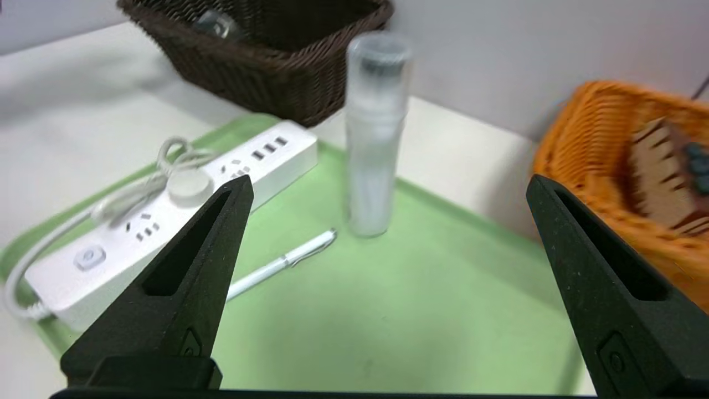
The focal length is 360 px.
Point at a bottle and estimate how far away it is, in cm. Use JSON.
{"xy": [378, 50], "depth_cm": 19.9}
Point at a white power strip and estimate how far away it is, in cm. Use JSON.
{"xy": [82, 275], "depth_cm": 22.7}
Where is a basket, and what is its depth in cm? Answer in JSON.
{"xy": [274, 71], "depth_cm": 32.5}
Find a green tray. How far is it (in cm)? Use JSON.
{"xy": [419, 311], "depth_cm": 25.5}
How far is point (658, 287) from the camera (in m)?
0.081
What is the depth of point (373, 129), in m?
0.223
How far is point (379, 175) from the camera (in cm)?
25.2
